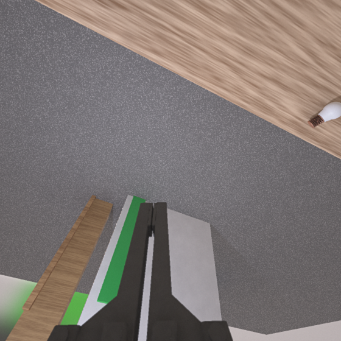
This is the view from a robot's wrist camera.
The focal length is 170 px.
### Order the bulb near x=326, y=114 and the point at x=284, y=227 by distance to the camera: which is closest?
the bulb near x=326, y=114

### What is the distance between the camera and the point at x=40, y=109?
109cm

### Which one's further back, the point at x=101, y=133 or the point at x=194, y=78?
the point at x=101, y=133

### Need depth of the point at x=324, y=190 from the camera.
130cm

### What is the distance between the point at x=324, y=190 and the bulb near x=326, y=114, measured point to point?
147cm

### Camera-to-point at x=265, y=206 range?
146cm

